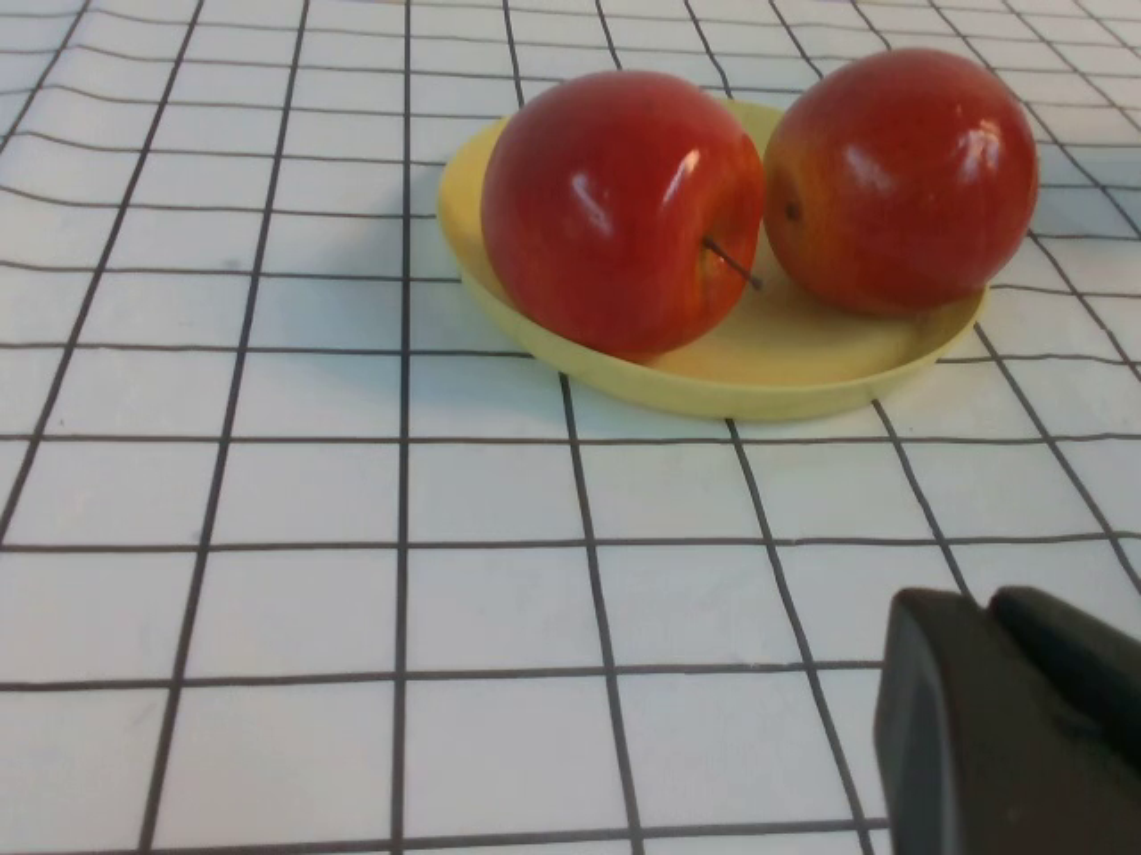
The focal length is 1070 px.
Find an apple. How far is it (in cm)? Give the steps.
Pixel: (624, 168)
Endpoints: (577, 341), (666, 74)
Size in pixels = sqrt((666 - 577)^2 + (341 - 74)^2) = 281 px
Physical size: about 7.9 cm
Distance = focal length * physical size / size in pixels = 1070 * 7.9 / 281 = 30.1 cm
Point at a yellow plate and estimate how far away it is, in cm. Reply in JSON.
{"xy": [787, 357], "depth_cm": 34.6}
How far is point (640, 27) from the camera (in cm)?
54.2
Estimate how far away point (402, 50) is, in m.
0.50
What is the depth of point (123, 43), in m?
0.47
